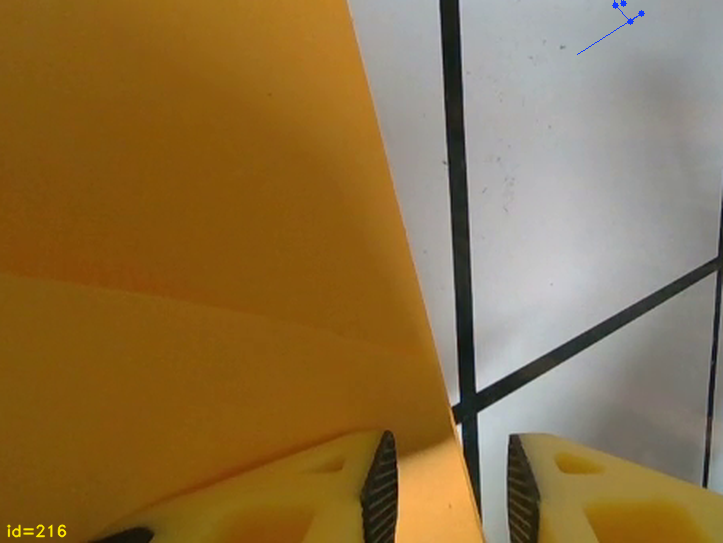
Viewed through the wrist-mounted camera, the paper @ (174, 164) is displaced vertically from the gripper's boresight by 0.05 m up.
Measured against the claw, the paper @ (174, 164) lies left.
